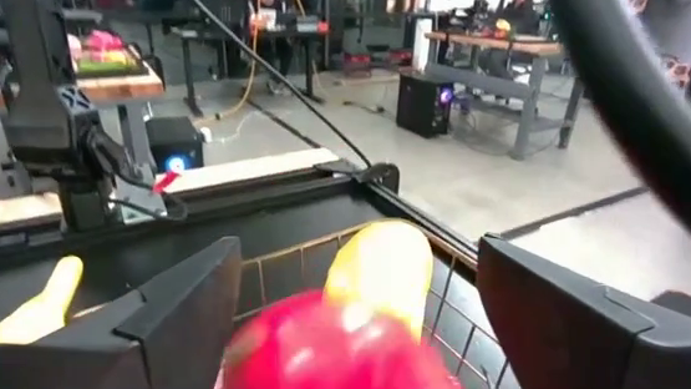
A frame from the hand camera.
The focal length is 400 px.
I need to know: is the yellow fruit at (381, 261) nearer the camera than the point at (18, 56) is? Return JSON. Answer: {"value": true}
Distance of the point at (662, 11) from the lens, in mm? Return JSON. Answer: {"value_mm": 4315}
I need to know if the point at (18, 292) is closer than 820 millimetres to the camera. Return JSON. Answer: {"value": true}
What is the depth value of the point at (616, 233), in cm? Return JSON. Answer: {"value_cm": 217.1}
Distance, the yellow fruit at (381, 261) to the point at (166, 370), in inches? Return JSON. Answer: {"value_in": 7.2}
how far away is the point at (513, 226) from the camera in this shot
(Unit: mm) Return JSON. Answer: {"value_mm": 2203}
